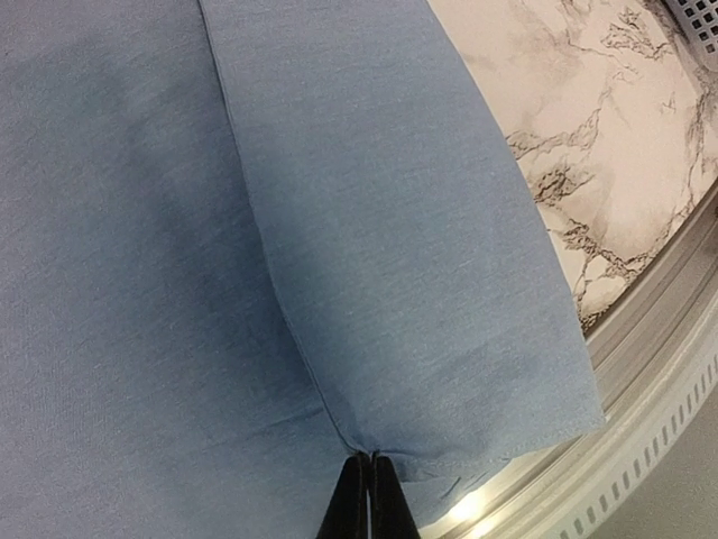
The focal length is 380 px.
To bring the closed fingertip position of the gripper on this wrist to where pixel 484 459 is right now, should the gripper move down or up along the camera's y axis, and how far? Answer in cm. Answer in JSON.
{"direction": "down", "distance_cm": 2.2}

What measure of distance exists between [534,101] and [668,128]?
11.6 cm

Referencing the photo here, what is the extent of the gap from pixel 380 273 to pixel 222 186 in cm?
6.5

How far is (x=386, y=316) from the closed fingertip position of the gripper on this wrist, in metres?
0.058

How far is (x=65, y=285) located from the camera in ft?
0.378

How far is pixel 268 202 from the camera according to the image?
129 mm

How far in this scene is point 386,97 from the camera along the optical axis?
137mm

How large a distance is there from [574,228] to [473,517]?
14.4cm

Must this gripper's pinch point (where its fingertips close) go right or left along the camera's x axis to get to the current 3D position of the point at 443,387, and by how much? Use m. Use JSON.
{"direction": "right", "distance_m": 0.028}

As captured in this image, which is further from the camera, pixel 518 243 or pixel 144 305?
pixel 518 243

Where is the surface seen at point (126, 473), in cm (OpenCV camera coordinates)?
(-9.8, 8.0, 12.0)

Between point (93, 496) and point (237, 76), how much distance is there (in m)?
0.186

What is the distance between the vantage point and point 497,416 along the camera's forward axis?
0.140 m

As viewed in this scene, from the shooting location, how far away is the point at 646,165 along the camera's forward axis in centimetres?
16.9

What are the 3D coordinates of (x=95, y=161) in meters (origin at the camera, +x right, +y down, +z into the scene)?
(-0.105, -0.045, 0.117)

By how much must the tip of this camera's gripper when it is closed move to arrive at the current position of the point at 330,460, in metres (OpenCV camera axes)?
(-0.015, 0.018, 0.042)

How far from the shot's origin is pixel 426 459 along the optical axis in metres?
0.136

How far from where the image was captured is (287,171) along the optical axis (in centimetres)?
13.0

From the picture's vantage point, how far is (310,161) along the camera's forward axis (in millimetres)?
131

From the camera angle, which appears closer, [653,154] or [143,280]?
[143,280]

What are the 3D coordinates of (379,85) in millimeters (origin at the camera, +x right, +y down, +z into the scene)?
(5, -75, 136)

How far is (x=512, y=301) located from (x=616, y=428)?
112mm

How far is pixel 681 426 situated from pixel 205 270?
0.978 ft

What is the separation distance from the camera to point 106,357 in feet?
0.390

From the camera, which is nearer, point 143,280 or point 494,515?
point 143,280
